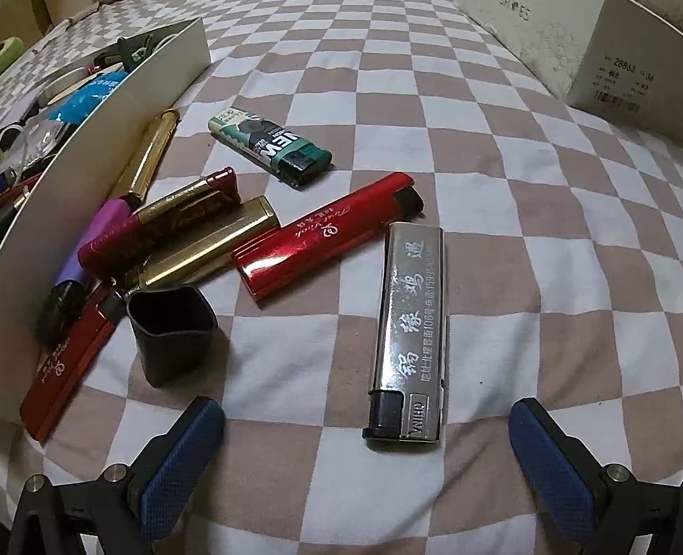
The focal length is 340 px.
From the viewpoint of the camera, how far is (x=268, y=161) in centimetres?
15.3

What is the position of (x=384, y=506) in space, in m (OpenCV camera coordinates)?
(0.011, 0.064, 0.079)

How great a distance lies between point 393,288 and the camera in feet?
0.37

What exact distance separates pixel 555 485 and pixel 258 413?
3.49 inches

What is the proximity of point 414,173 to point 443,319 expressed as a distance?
0.257ft

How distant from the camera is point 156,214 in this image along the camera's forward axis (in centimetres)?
12.2

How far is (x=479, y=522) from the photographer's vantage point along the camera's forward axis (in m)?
0.07

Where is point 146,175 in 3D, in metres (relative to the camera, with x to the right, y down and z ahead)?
(-0.108, -0.058, 0.159)

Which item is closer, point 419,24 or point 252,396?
point 252,396

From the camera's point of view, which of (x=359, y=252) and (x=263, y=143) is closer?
(x=359, y=252)

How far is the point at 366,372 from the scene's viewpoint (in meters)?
0.10

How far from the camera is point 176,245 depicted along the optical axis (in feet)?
0.42

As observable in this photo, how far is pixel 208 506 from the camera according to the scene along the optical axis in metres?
0.08

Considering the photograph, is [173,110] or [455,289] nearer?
[455,289]

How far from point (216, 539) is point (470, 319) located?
113mm

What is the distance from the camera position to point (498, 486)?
78 millimetres

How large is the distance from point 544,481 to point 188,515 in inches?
4.20

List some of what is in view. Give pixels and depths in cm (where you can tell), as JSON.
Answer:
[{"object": "red lighter", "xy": [330, 234], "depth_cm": 12.5}, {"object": "black cap", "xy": [174, 330]}, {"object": "bed", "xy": [556, 158], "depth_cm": 16.0}, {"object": "box", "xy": [92, 169], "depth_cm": 14.4}, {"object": "silver lighter", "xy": [412, 333], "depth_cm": 10.3}, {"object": "gold tube", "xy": [206, 251], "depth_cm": 12.6}]
